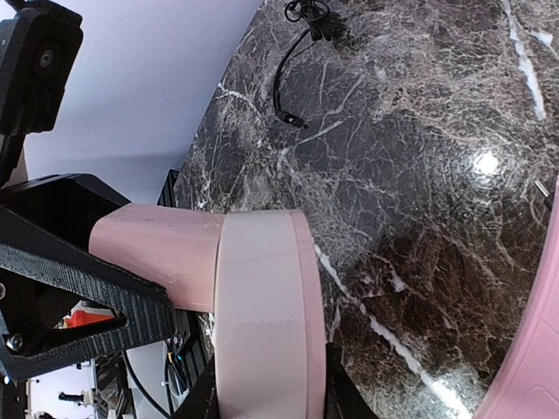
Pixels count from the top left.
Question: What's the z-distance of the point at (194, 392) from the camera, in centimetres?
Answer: Close to 6.7 cm.

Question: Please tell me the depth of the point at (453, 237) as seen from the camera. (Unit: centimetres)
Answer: About 11.4 cm from the camera.

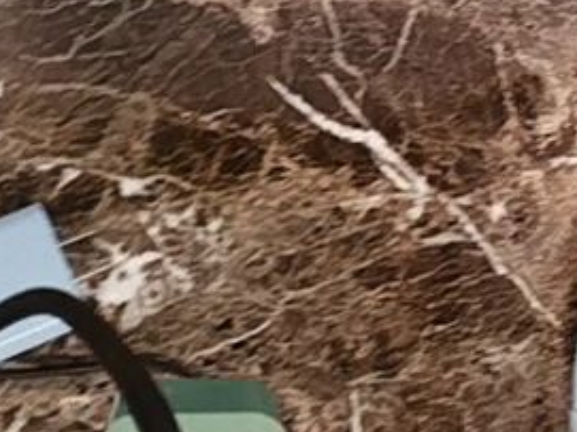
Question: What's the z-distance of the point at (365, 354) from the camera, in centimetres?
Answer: Close to 27.9 cm.

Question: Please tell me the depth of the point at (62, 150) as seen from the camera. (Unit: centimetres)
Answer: About 24.6 cm from the camera.

